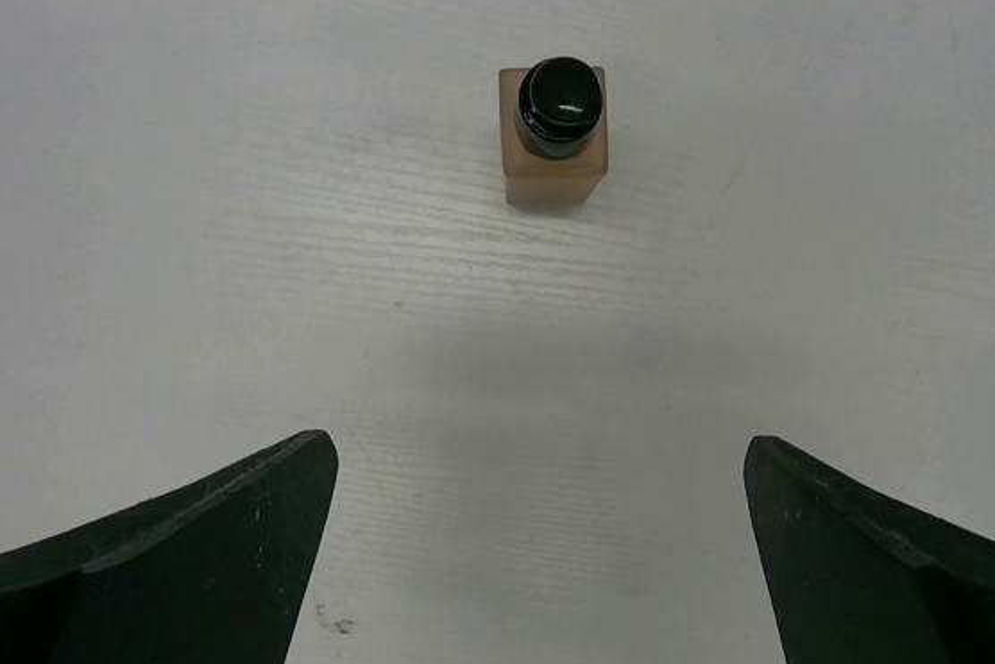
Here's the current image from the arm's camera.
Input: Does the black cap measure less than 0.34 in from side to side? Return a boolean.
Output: false
